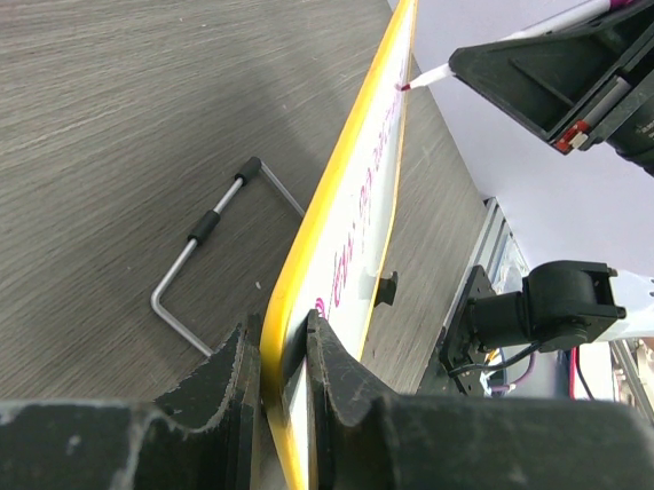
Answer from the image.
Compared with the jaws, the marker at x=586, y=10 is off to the right.
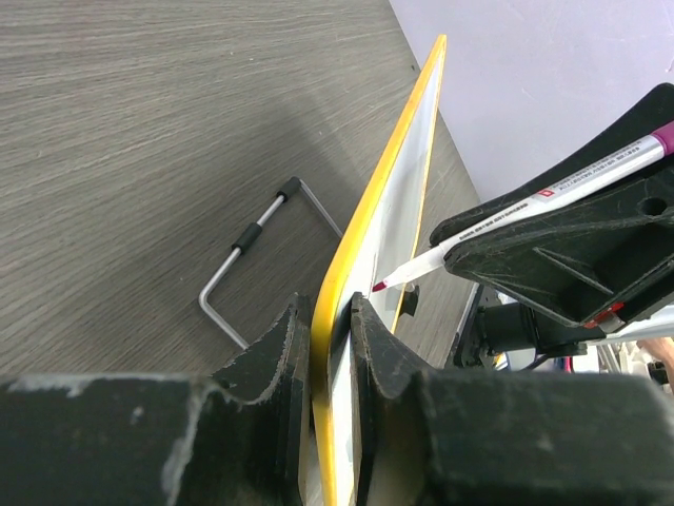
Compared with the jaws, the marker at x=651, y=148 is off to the right.
